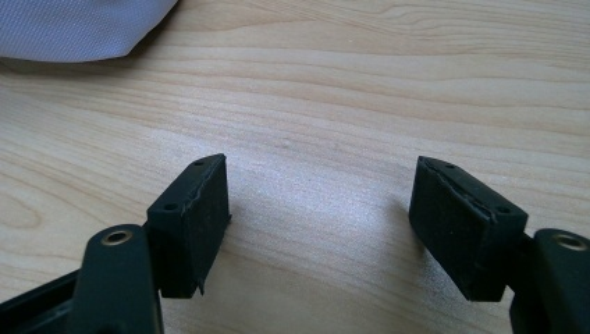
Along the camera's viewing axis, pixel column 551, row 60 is 14.0 cm out.
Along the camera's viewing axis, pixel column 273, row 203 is 10.6 cm out.
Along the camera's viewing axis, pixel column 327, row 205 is 10.5 cm out.
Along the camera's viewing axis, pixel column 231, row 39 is 14.7 cm out.
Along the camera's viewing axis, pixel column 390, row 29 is 15.1 cm out.
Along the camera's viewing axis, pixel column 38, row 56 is 12.3 cm out.
